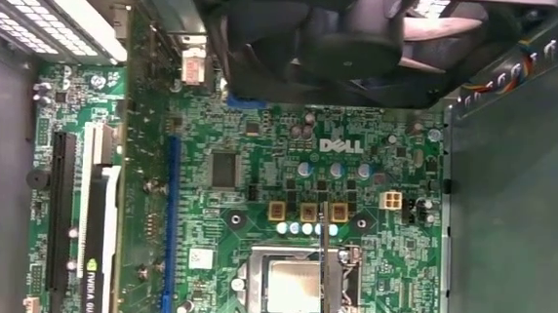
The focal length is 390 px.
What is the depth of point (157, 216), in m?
0.198
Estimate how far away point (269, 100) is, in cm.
17.7
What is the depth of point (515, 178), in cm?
17.8
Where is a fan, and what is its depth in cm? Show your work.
Location: (374, 37)
Edges: (209, 37), (521, 37)
Size in the image = 521 - 209 = 312 px
Real size ≈ 9.3 cm
Depth = focal length × real size / size in the image = 390 × 9.3 / 312 = 11.6 cm
